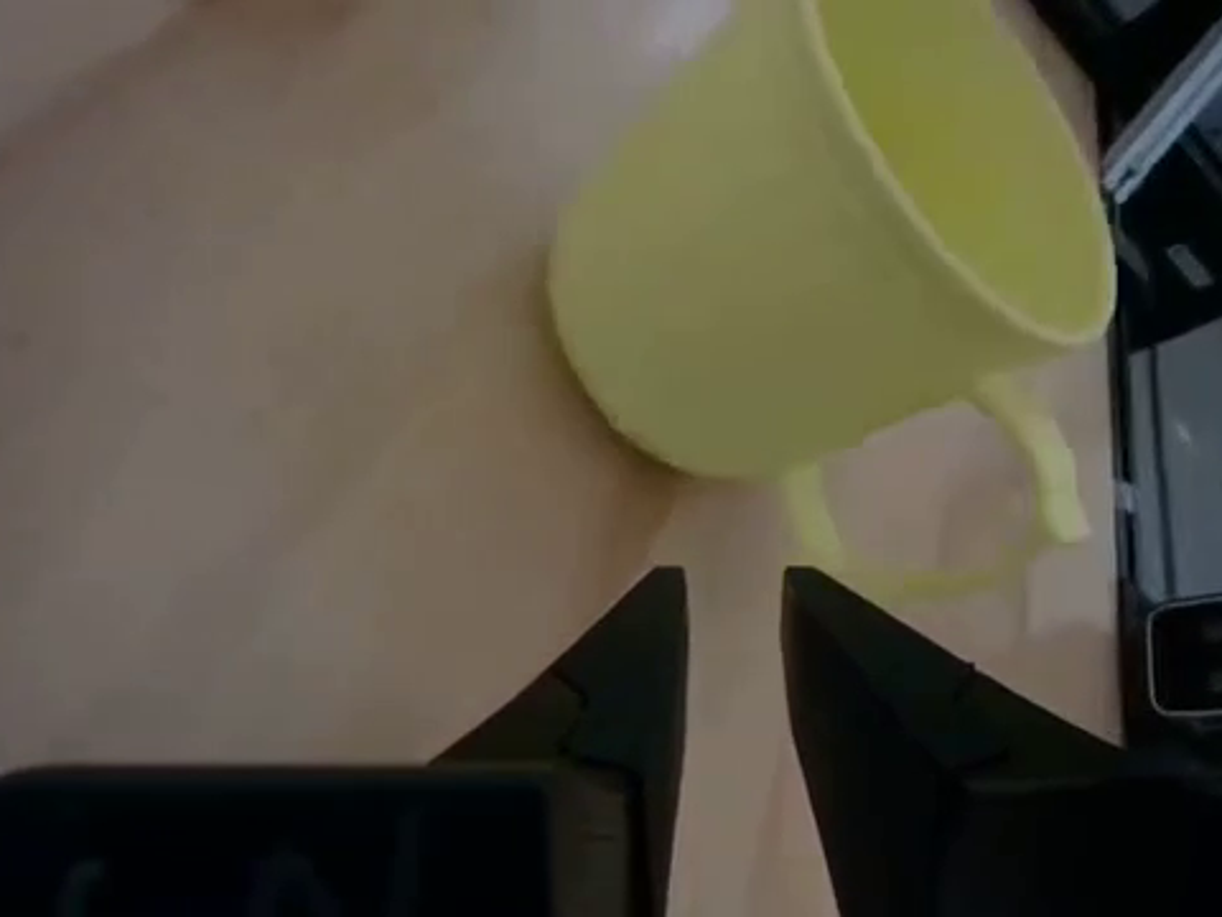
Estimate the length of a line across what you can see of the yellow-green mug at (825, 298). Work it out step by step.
True size ≈ 11.0 cm
Endpoints: (553, 298), (1113, 298)
Size in the image = 1113 - 553 = 560 px
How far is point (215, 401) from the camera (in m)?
0.142
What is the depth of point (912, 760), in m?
0.064
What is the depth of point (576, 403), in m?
0.190
